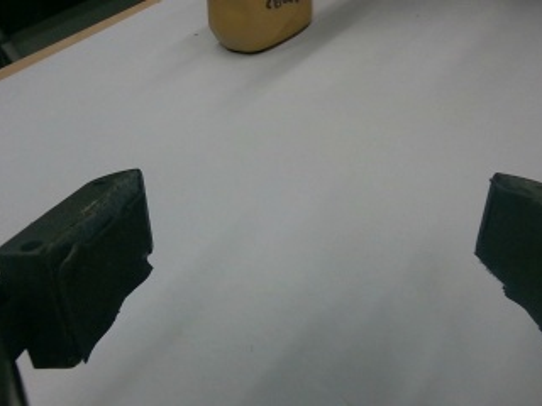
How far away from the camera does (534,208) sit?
7.4 centimetres

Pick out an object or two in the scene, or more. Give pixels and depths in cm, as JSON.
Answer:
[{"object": "cup", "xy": [259, 26], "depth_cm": 26.8}]

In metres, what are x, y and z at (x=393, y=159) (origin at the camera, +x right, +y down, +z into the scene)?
(0.061, -0.021, 0.180)

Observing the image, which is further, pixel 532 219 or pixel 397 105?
pixel 397 105

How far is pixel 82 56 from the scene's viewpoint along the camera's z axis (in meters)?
0.354

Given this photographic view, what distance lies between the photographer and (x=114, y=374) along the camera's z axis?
0.133 m

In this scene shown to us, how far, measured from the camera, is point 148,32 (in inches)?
14.39

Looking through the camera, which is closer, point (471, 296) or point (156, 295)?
point (471, 296)

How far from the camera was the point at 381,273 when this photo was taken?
14.0 cm

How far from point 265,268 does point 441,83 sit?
6.22 inches

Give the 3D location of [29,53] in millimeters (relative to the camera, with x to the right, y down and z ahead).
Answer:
(-925, -576, 1446)

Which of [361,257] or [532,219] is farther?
[361,257]

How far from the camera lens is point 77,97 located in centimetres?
29.5

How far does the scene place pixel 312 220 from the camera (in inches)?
6.46

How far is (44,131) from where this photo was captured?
268 millimetres

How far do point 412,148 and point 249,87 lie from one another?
0.406 feet

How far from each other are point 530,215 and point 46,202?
0.739 ft

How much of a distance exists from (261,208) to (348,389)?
87mm
